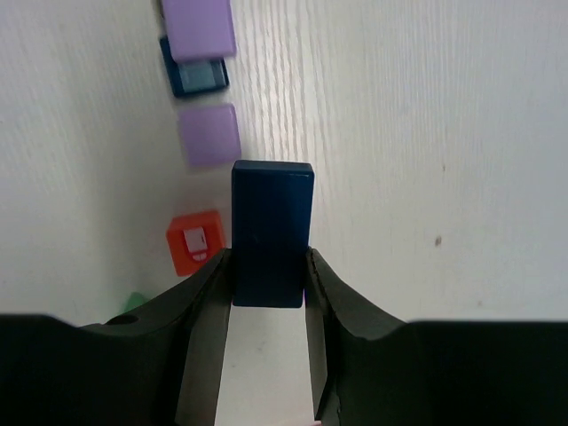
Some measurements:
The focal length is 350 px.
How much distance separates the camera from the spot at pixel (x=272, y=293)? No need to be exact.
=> 15 centimeters
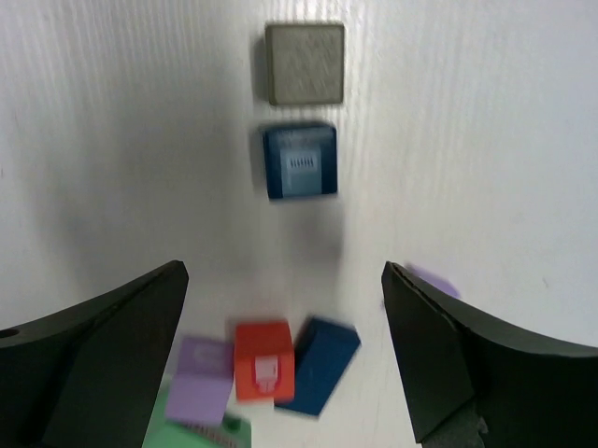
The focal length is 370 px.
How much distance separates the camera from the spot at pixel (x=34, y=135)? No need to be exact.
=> 16 centimeters
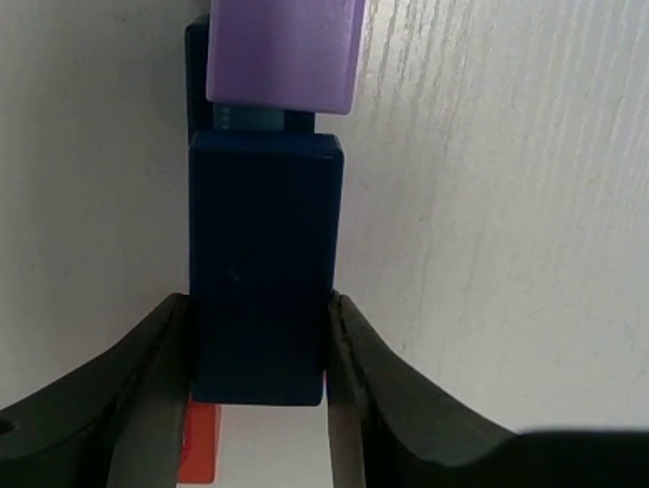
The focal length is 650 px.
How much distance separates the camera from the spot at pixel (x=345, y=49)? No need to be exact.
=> 13 centimeters
